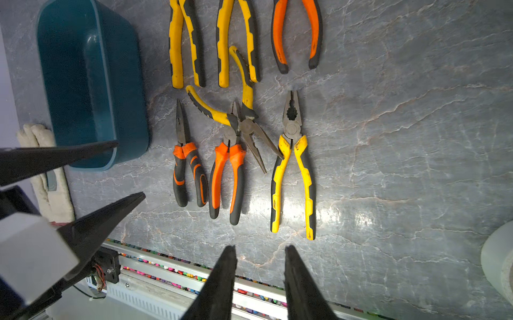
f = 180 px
To center the yellow combination pliers located at (291,138) on the gripper's axis, what sideways and vertical motion is required?
A. left 4.0 cm, up 0.5 cm B. right 4.0 cm, up 0.5 cm
B.
Ignoring left-right and up-down, how far ahead of the fingers along the tool axis is the yellow combination pliers located at (291,138)?
A. 3.4 cm B. 5.6 cm C. 9.2 cm D. 15.0 cm
D.
